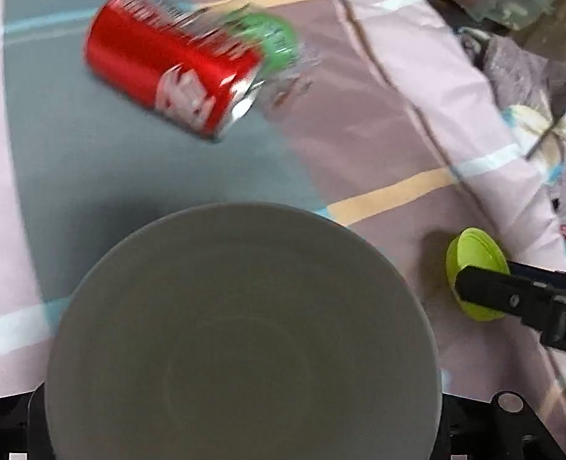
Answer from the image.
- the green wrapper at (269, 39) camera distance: 23 cm
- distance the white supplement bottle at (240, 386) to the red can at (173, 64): 16 cm
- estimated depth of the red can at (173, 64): 17 cm
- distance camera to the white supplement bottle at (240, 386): 7 cm
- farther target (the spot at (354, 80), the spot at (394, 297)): the spot at (354, 80)
